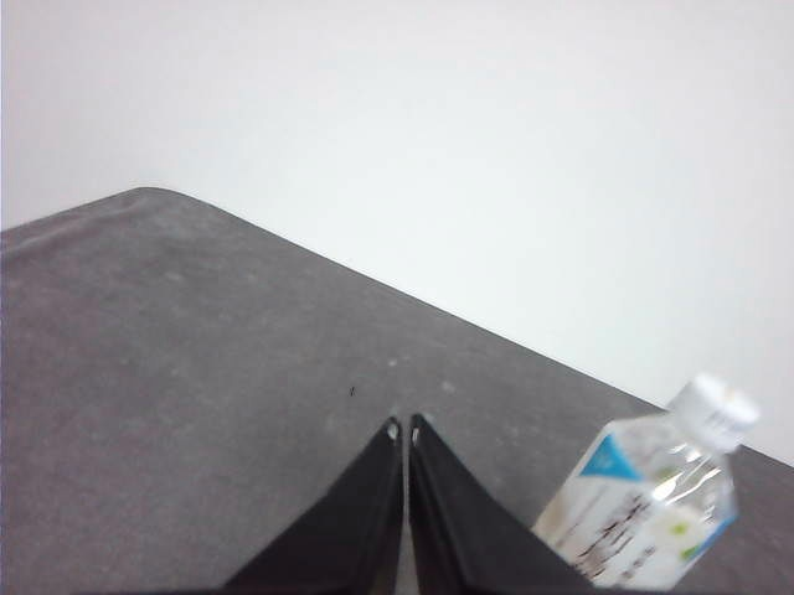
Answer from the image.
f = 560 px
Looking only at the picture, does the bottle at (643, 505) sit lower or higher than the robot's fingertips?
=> Lower
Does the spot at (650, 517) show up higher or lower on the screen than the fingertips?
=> Lower
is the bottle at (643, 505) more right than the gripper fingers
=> Yep
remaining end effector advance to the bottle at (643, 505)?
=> 88 millimetres
